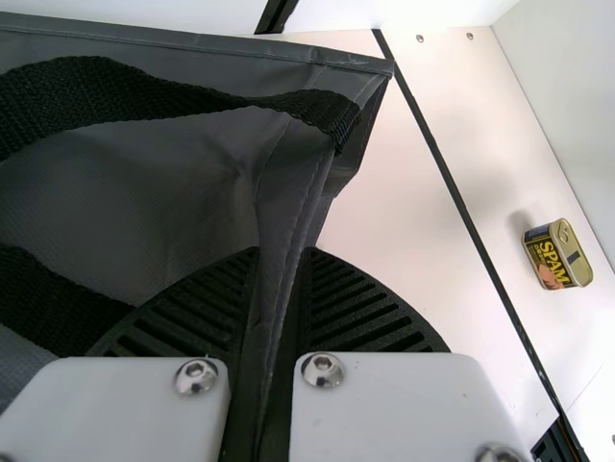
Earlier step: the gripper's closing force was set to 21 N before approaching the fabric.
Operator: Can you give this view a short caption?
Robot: Gripper at a grey bag, Spam tin nearby
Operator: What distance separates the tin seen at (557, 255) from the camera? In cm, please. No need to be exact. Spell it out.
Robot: fifty-three centimetres
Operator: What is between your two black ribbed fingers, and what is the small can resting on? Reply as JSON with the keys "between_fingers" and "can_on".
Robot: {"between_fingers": "edge of the grey bag", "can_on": "pale flat surface"}
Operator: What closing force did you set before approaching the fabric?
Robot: 21 N
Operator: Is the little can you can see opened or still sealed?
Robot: Still sealed
